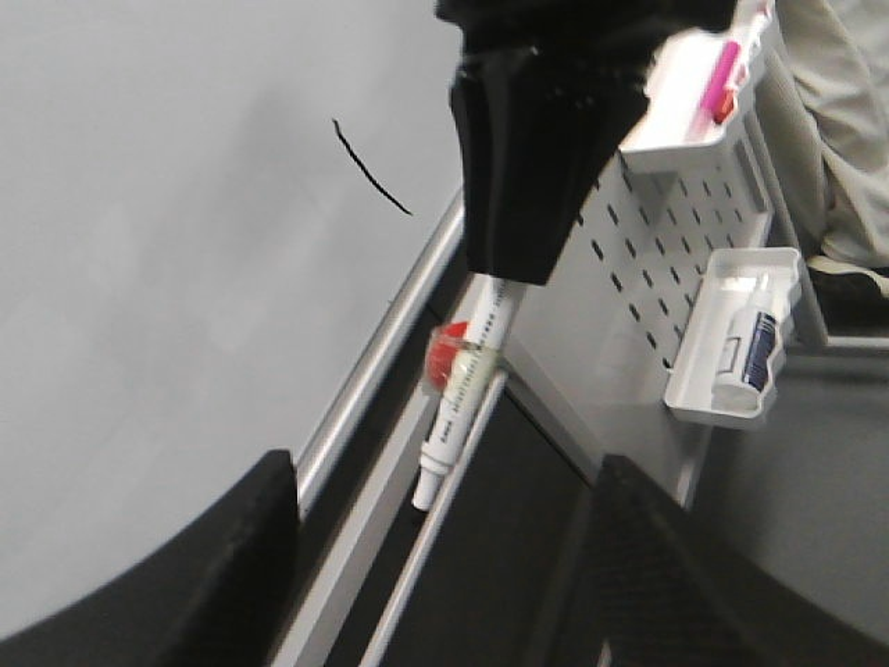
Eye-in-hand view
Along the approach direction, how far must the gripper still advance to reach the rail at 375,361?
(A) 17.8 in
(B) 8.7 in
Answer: (B) 8.7 in
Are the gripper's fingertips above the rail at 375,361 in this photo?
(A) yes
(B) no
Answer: (B) no
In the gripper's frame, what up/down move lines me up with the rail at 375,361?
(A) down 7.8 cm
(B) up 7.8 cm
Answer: (A) down 7.8 cm
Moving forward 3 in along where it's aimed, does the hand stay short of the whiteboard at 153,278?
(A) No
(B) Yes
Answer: (B) Yes
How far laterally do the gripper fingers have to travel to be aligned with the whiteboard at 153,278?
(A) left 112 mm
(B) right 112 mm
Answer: (A) left 112 mm
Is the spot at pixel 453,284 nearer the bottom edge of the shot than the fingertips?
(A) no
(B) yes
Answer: (A) no
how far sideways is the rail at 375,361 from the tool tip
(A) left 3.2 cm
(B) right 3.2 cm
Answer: (A) left 3.2 cm
